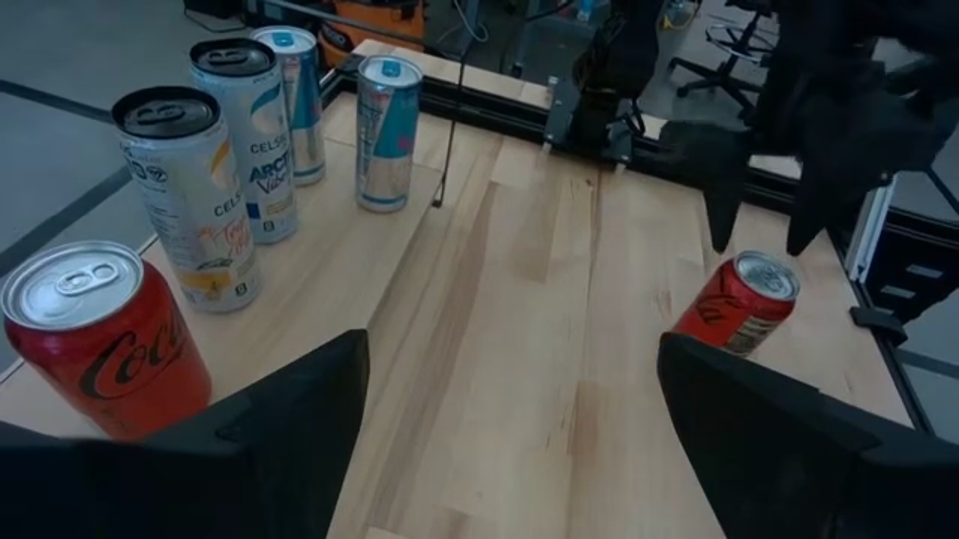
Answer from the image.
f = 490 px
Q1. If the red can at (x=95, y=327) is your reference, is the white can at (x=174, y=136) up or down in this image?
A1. Up.

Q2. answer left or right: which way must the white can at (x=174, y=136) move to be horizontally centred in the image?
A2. Right.

